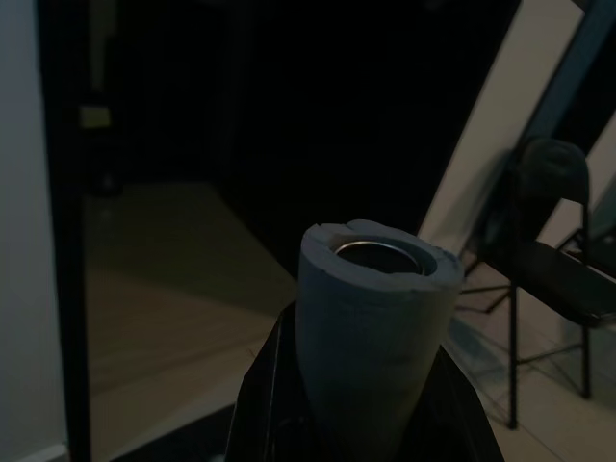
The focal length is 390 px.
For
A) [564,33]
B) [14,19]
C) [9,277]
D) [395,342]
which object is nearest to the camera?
[395,342]

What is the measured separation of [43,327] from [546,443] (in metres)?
1.10

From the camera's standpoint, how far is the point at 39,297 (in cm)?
45.9

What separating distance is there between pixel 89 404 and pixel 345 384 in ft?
2.21

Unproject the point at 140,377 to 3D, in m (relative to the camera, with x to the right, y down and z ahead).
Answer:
(-0.361, 0.326, 0.830)

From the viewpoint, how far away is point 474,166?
0.97 metres

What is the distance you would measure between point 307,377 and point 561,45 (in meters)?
1.15

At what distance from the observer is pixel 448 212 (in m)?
1.01

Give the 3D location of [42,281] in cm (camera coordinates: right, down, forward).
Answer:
(-31.1, 6.5, 45.2)

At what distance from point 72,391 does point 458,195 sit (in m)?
0.92

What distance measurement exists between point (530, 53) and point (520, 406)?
0.89m

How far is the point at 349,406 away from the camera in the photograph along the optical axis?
0.06 metres

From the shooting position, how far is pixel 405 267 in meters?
0.07

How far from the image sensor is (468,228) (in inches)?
45.69

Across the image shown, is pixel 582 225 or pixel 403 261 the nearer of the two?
pixel 403 261

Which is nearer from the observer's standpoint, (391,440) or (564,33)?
(391,440)

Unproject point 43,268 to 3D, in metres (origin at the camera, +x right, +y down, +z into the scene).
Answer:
(-0.305, 0.048, 0.445)

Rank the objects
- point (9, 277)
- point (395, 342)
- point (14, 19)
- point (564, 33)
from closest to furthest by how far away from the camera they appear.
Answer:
point (395, 342), point (14, 19), point (9, 277), point (564, 33)

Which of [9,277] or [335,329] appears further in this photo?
[9,277]

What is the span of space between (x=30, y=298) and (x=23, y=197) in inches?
5.26

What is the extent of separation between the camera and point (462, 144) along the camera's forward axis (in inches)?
34.62

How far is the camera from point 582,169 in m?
1.10

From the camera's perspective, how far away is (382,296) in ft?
0.19
